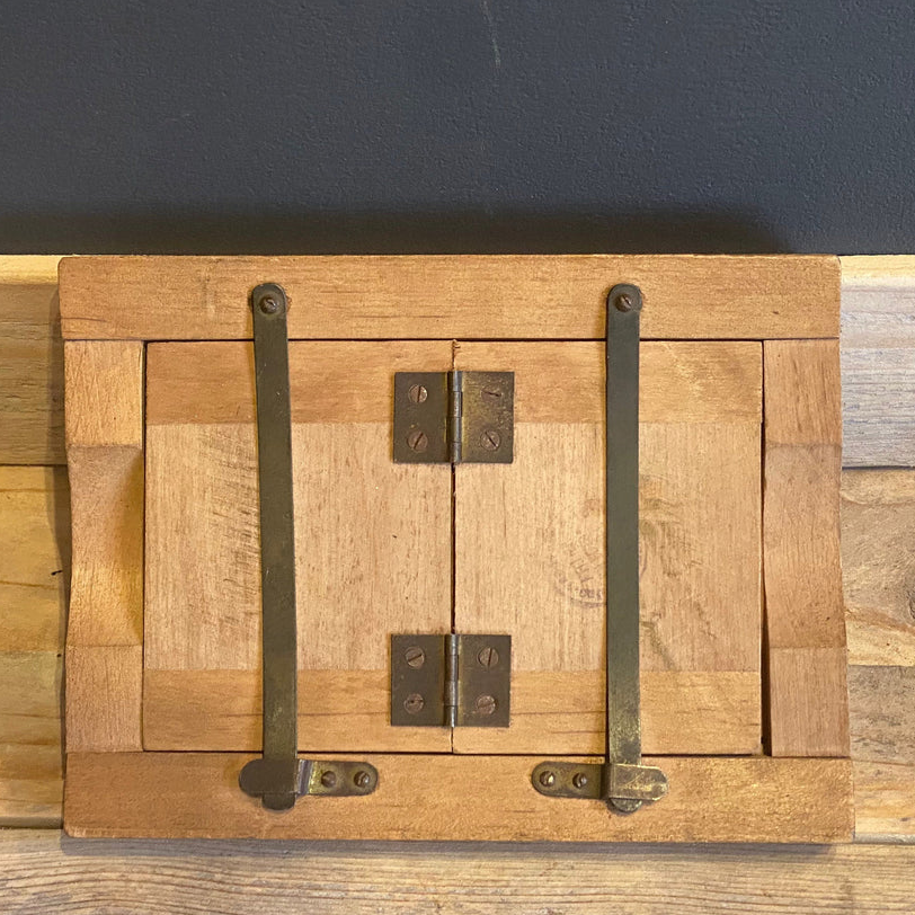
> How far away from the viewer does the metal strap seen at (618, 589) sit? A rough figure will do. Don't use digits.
thirty-eight centimetres
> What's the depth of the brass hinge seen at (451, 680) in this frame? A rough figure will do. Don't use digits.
thirty-eight centimetres
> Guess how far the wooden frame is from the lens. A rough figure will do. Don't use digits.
thirty-eight centimetres
